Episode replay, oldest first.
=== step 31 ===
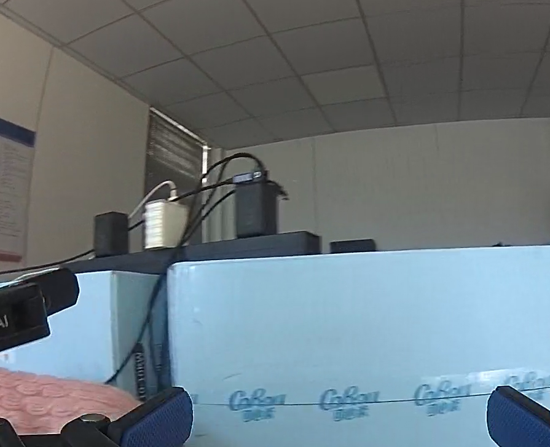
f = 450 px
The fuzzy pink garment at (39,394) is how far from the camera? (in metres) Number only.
0.36
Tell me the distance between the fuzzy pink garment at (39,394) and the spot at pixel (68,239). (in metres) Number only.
2.64
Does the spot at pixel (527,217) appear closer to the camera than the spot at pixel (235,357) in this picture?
No.
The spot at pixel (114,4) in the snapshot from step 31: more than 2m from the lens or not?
Yes.
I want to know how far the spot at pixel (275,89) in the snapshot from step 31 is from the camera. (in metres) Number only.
3.60
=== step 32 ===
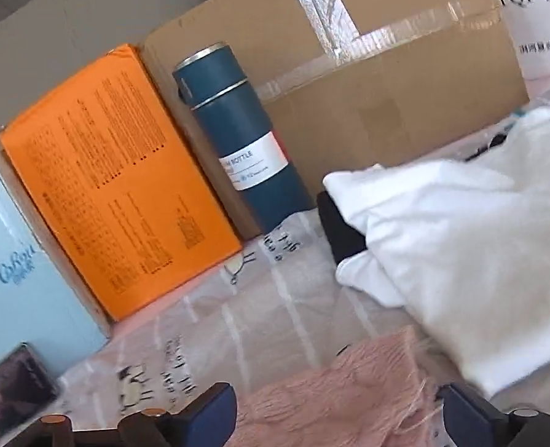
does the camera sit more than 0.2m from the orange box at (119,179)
Yes.
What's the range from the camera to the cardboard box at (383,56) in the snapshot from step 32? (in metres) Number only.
0.50
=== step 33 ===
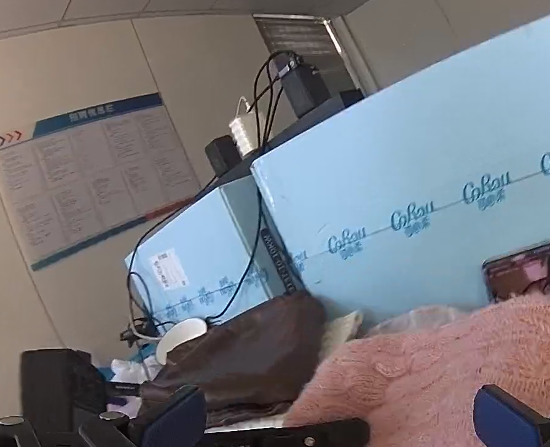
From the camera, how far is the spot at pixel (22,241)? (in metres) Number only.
2.12
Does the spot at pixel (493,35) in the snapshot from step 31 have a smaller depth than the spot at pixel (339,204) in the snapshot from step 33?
No.
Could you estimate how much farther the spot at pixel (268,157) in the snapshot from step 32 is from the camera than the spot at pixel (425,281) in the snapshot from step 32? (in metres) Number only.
0.20
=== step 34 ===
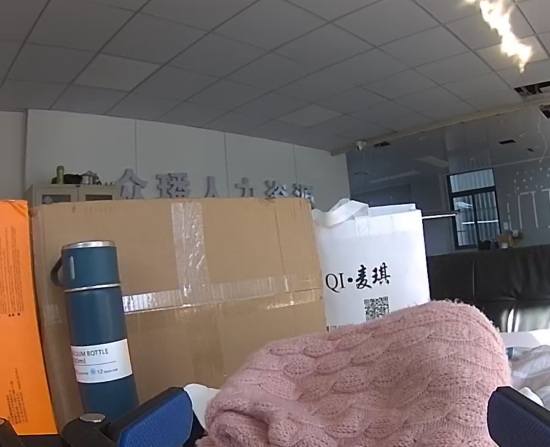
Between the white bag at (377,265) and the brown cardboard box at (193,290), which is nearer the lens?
brown cardboard box
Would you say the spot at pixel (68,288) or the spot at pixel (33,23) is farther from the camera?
spot at pixel (33,23)
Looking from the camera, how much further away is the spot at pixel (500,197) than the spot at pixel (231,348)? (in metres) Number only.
5.17
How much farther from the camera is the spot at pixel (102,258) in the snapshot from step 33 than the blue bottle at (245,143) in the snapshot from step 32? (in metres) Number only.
1.92
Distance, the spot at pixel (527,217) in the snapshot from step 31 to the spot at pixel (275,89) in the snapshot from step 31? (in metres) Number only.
2.45
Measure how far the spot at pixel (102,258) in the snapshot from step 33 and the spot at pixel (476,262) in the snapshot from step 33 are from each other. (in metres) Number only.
2.25
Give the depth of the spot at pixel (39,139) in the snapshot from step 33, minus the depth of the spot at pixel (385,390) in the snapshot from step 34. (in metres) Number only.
2.05
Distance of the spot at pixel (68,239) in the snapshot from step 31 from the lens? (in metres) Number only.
2.75
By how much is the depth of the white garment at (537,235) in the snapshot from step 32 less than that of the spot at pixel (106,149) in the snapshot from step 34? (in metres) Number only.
4.08
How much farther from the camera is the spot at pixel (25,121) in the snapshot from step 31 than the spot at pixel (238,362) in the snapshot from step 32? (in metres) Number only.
2.13
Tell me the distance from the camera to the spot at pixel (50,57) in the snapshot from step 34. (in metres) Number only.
3.04
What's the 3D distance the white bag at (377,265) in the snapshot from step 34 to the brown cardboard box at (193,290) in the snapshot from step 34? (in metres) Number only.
0.35
